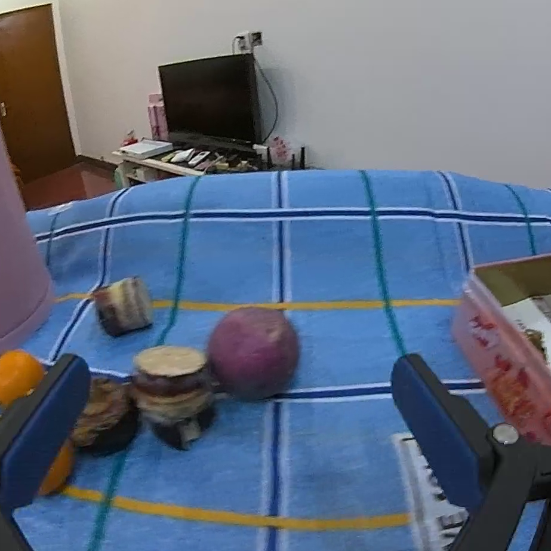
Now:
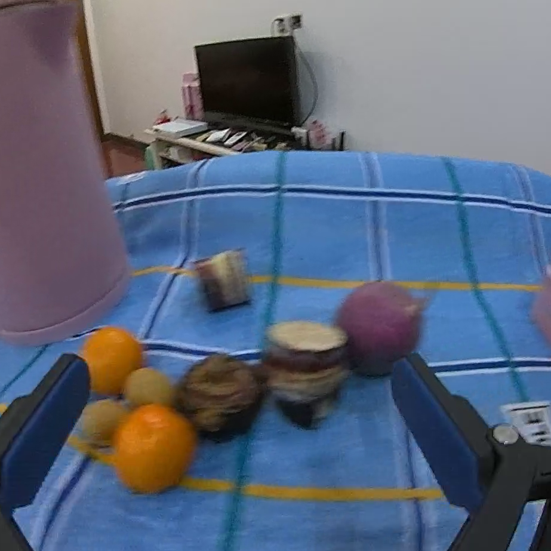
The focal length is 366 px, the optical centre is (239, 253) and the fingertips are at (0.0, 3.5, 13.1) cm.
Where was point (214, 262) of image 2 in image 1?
[111, 289]
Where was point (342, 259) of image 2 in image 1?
[244, 281]
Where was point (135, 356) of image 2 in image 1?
[35, 376]
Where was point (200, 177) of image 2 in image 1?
[116, 206]
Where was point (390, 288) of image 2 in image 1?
[263, 312]
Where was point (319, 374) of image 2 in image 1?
[178, 398]
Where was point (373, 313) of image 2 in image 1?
[236, 339]
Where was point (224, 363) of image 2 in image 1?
[100, 384]
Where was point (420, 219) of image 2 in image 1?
[331, 237]
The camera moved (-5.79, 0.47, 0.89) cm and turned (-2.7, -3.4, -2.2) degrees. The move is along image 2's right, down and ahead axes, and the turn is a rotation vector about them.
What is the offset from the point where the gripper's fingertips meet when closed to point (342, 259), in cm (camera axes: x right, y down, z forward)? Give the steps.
In image 1: (244, 281)
Lens distortion: small
Corrected for the turn = (244, 281) rotated by (2.7, 3.4, 2.2) degrees = (265, 264)
Shift in x = 265 - 342 = -77 px
Pixels from centre = 265 - 239 = 26 px
Depth = (focal length * move right - pixels from centre * move ahead) / shift = (366 * (-5.79) - 26 * 0.89) / (-77) = (-2119.14 - 23.14) / (-77) = -2142.28 / (-77) = 27.8 cm
Right of the camera ~ 8.1 cm
Down from the camera ~ 0.4 cm
From the fingertips = (right, down, depth) - fingertips = (8.1, 0.4, 27.8) - (0.0, 3.5, 13.1) = (8.1, -3.1, 14.7) cm
Is that point where the fingertips would close? no
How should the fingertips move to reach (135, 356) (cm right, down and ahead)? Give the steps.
In image 1: (35, 376)
Lens distortion: too large to triangulate
Depth ~ 19.0 cm
Right of the camera ~ -5.7 cm
Down from the camera ~ 5.7 cm
From the fingertips = (right, down, depth) - fingertips = (-5.7, 5.7, 19.0) - (0.0, 3.5, 13.1) = (-5.7, 2.2, 5.9) cm
Is that point where the fingertips would close? no
